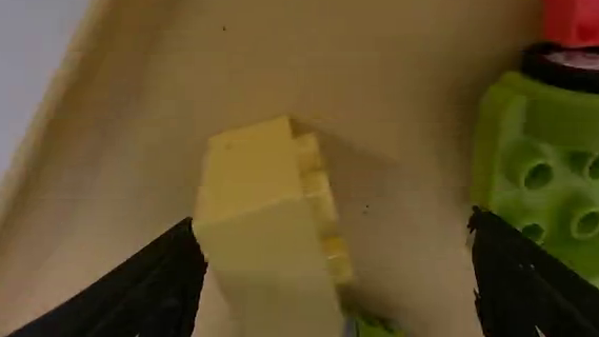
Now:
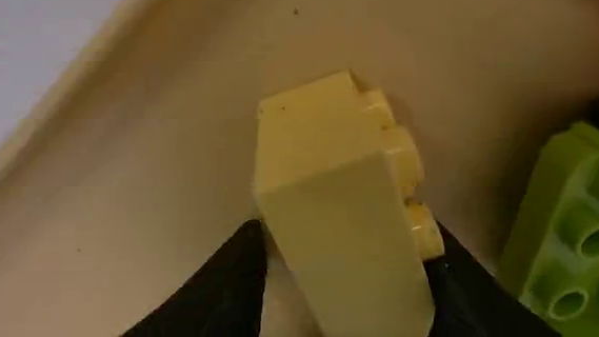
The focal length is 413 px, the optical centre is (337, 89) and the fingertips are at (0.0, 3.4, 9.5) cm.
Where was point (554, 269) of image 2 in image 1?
[507, 206]
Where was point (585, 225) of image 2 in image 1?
[524, 164]
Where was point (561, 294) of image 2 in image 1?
[520, 227]
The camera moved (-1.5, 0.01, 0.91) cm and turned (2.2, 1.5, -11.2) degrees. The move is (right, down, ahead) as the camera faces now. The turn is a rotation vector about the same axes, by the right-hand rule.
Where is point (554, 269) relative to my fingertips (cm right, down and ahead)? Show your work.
Match in image 1: (507, 206)
Lens distortion: small
Corrected for the turn = (507, 206) rotated by (-2.2, -1.5, 11.2) degrees = (469, 252)
Parallax in x = 469 - 554 = -85 px
Pixels from centre = 469 - 337 = 132 px
Depth = (focal length × move right - pixels from centre × move ahead) / parallax = (413 × (-1.5) - 132 × 0.91) / (-85) = (-619.5 - 120.12) / (-85) = -739.62 / (-85) = 8.7 cm
Right of the camera = (x - centre x) × depth / focal length = (554 - 337) × 8.7 / 413 = 4.6 cm
Down from the camera = (y - centre y) × depth / focal length = (269 - 89) × 8.7 / 413 = 3.8 cm
Offset = (right, down, depth) - fingertips = (4.6, 3.8, 8.7) - (0.0, 3.4, 9.5) = (4.6, 0.4, -0.8) cm
Would the fingertips close on that exact spot? maybe
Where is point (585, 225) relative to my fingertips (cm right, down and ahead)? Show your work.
Match in image 1: (524, 164)
Lens distortion: small
Corrected for the turn = (524, 164) rotated by (-2.2, -1.5, 11.2) degrees = (493, 213)
Parallax in x = 493 - 585 = -92 px
Pixels from centre = 493 - 337 = 156 px
Depth = (focal length × move right - pixels from centre × move ahead) / parallax = (413 × (-1.5) - 156 × 0.91) / (-92) = (-619.5 - 141.96) / (-92) = -761.46 / (-92) = 8.3 cm
Right of the camera = (x - centre x) × depth / focal length = (585 - 337) × 8.3 / 413 = 5.0 cm
Down from the camera = (y - centre y) × depth / focal length = (225 - 89) × 8.3 / 413 = 2.7 cm
Offset = (right, down, depth) - fingertips = (5.0, 2.7, 8.3) - (0.0, 3.4, 9.5) = (5.0, -0.7, -1.2) cm
Would the fingertips close on that exact spot? no
